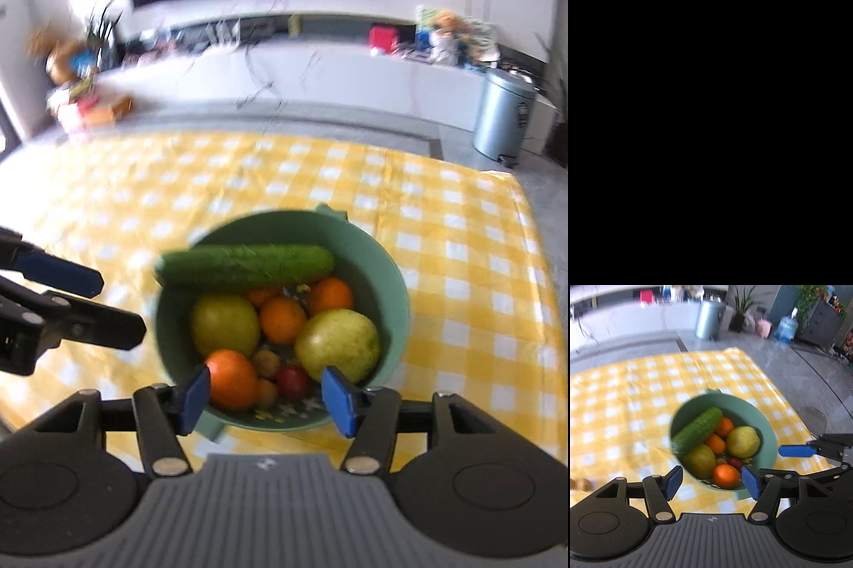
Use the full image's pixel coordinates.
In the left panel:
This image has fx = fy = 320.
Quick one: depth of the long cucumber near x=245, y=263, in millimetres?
254
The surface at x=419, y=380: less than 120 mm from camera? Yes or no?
no
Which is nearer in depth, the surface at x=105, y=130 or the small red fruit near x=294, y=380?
small red fruit near x=294, y=380
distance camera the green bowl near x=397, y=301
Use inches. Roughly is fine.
10
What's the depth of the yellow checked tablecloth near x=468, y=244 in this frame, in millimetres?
366
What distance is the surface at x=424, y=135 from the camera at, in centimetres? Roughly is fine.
132
